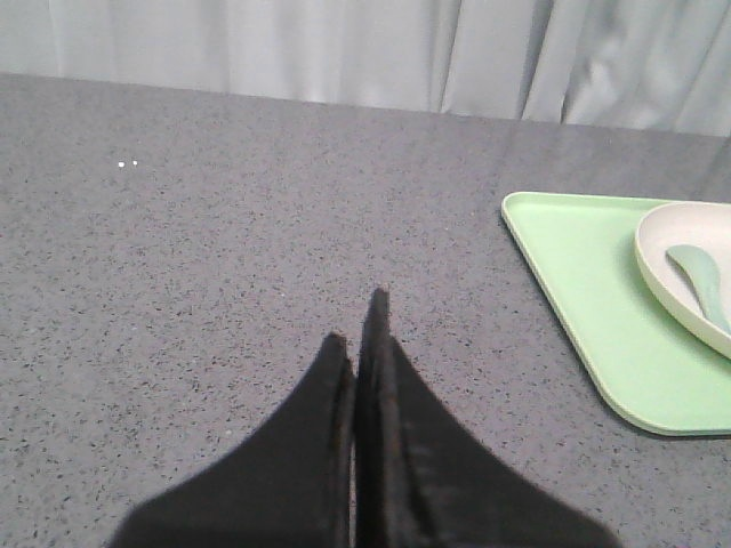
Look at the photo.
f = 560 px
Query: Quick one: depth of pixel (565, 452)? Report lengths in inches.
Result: Around 12.7 in.
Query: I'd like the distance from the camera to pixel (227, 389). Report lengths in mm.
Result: Around 326 mm.
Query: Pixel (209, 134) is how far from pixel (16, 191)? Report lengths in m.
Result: Around 0.187 m.
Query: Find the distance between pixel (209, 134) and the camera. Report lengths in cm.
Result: Around 57.6 cm.
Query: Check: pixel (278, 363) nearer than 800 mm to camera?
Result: Yes.
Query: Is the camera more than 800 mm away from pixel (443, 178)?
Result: No.
